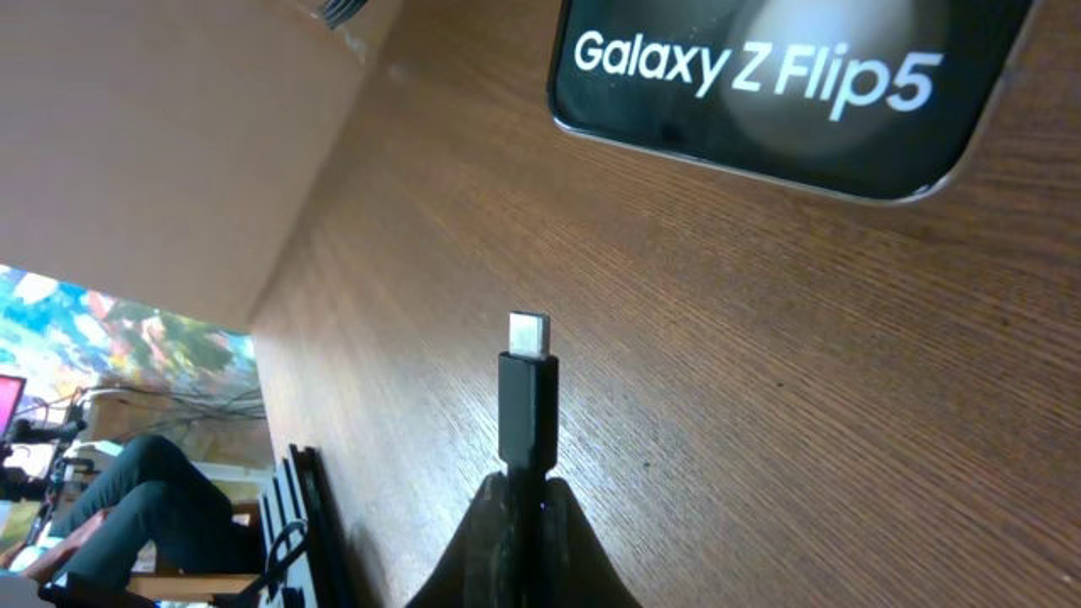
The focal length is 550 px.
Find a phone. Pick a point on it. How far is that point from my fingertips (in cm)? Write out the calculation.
Where the fingertips would meet: at (534, 503), depth ≈ 9.5 cm
Phone: at (823, 95), depth ≈ 7.4 cm
Forward = object depth - fingertip depth = 7.4 - 9.5 = -2.1 cm
Right of the fingertips ≈ 4.0 cm
Down from the fingertips ≈ -6.3 cm
Total distance = √(forward² + right² + down²) = √((-2.1)² + 4.0² + (-6.3)²) = 7.8 cm
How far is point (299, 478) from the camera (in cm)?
42.4
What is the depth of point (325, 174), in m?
0.696
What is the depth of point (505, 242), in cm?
34.8
